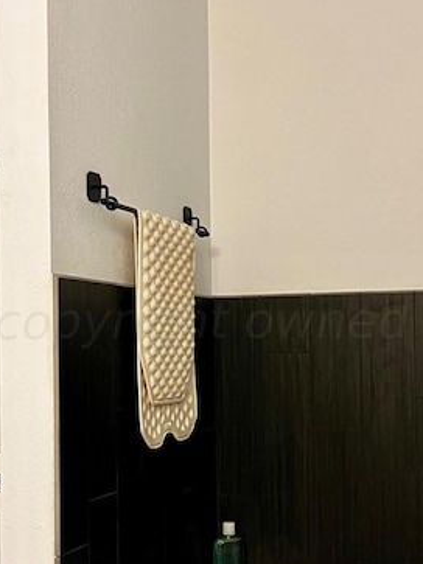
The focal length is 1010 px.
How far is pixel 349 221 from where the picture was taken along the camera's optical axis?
2.91 meters

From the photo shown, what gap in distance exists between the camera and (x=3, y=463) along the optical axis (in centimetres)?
212

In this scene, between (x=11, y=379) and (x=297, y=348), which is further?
(x=297, y=348)

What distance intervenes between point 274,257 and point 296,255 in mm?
67

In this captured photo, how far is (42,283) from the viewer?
2.07m

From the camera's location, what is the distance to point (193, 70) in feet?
9.67

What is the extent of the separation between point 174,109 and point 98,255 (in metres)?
0.67

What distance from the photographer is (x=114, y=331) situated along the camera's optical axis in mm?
2353

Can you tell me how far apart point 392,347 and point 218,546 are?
0.76 meters

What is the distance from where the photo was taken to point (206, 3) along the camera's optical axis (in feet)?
10.1

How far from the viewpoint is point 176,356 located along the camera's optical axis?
254 cm

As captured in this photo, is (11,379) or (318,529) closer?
(11,379)

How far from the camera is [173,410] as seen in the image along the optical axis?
2.56 m

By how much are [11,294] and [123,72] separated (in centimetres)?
68

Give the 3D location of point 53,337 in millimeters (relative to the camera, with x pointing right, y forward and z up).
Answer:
(-325, 2067, -116)

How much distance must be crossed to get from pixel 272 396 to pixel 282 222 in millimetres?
514

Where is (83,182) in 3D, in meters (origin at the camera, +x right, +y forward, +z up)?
(-0.28, 2.22, 0.22)

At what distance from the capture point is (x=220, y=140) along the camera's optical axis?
3.07 metres

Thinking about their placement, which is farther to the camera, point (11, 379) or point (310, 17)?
point (310, 17)

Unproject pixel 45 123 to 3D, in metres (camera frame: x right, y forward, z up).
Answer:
(-0.34, 2.09, 0.33)

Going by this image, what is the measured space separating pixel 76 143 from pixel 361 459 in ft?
4.10
